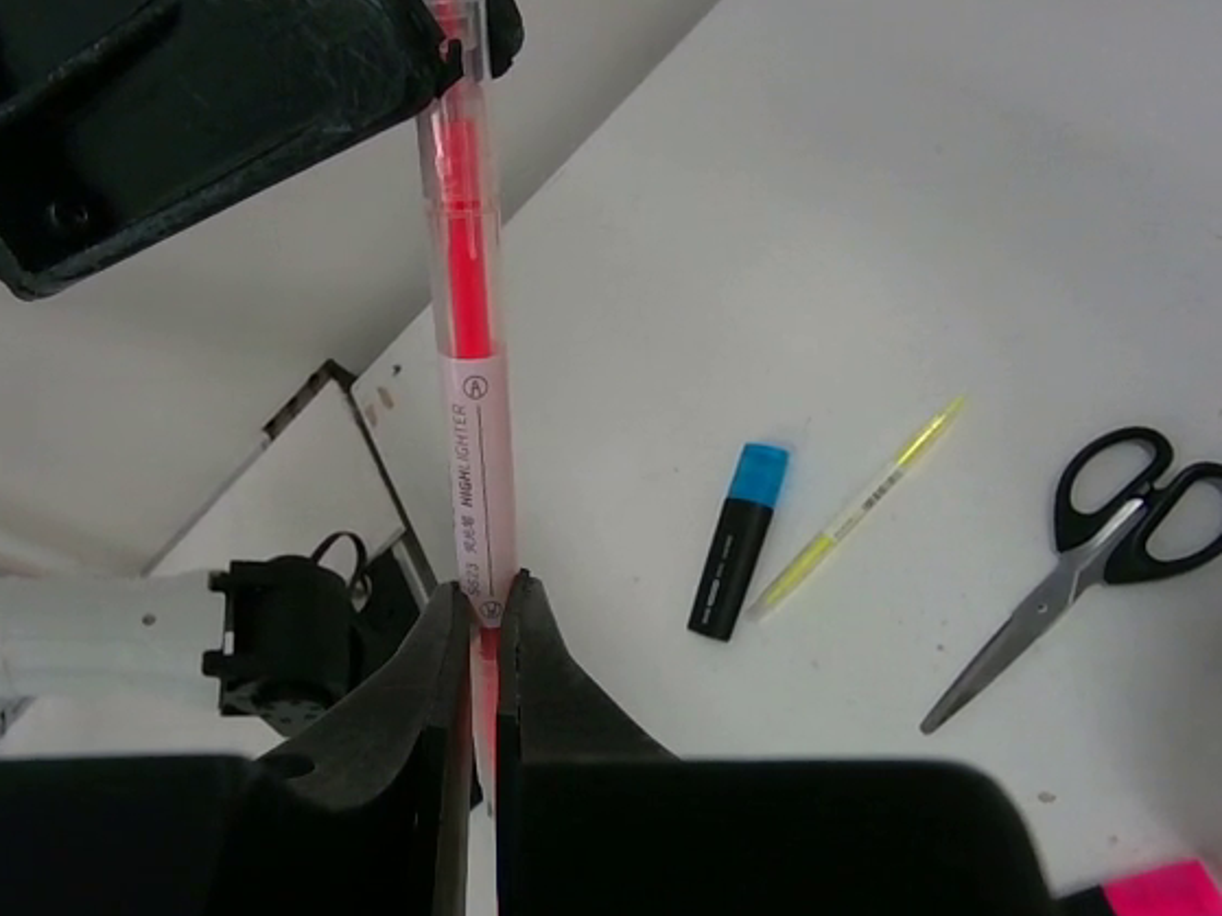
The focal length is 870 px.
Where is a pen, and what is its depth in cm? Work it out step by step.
Position in the image: (932, 431)
Edge pixels: (754, 615), (962, 402)
Apparent span = √((962 - 754)² + (615 - 402)²) = 298 px
Physical span ≈ 14.3 cm
Distance from the camera = focal length × physical span / apparent span = 870 × 14.3 / 298 = 41.7 cm
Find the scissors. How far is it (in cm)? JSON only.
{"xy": [1102, 545], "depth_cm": 35.1}
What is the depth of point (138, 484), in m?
0.760
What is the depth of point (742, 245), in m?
0.530
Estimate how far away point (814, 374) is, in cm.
46.7
